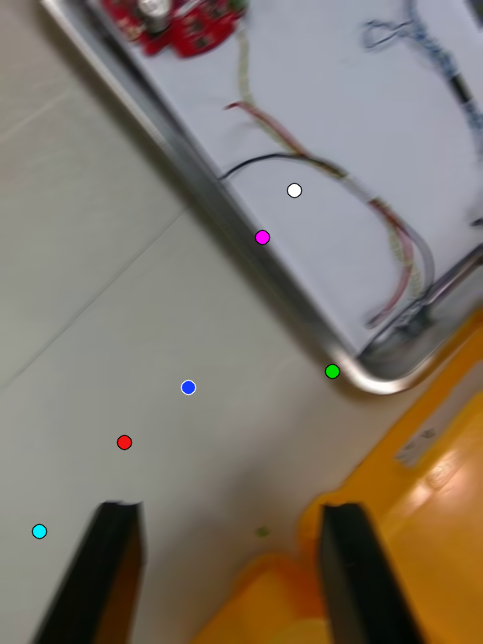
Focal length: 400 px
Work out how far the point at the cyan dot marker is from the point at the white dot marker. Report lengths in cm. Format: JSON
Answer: {"estimate_cm": 26.8}
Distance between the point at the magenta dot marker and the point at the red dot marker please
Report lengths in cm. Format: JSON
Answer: {"estimate_cm": 15.4}
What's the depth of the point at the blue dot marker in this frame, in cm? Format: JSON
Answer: {"estimate_cm": 25.4}
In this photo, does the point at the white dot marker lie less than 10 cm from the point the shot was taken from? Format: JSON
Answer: {"estimate": false}
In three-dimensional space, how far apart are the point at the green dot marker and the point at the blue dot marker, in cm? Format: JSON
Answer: {"estimate_cm": 10.0}
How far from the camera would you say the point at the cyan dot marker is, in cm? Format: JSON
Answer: {"estimate_cm": 24.3}
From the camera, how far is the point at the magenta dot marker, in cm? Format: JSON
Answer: {"estimate_cm": 24.6}
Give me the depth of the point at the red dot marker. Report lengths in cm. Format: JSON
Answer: {"estimate_cm": 24.9}
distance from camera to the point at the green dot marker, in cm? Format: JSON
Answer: {"estimate_cm": 27.5}
